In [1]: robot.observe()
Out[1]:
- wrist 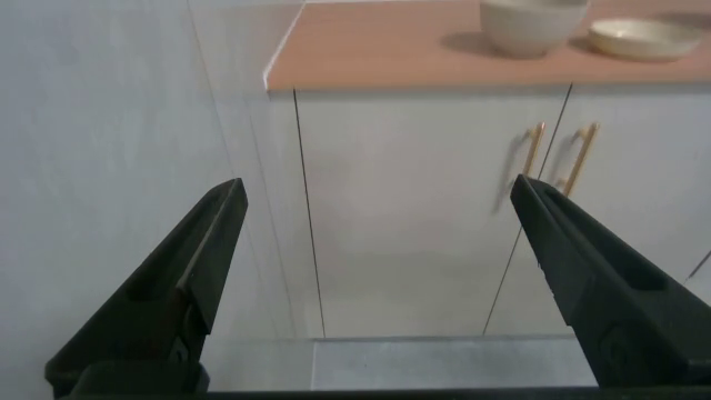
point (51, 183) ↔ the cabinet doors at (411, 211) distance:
54.2 centimetres
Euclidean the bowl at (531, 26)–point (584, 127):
18.5 centimetres
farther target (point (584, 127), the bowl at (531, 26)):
Point (584, 127)
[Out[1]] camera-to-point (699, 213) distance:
67.0 centimetres
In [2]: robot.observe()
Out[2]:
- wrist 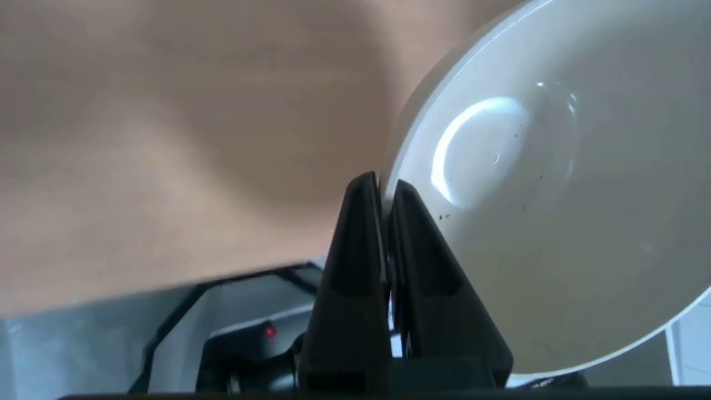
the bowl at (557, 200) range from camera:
17.0 centimetres
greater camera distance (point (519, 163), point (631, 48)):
Point (519, 163)
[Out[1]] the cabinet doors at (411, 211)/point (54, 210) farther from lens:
The cabinet doors at (411, 211)
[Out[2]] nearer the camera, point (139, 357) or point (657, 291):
Point (657, 291)
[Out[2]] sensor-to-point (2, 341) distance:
68.5 centimetres
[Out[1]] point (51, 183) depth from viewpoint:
15.4 centimetres
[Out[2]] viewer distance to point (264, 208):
17.8 centimetres
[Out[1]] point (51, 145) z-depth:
15.3 centimetres
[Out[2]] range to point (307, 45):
19.2 centimetres
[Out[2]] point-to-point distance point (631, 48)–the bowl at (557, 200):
6.8 centimetres
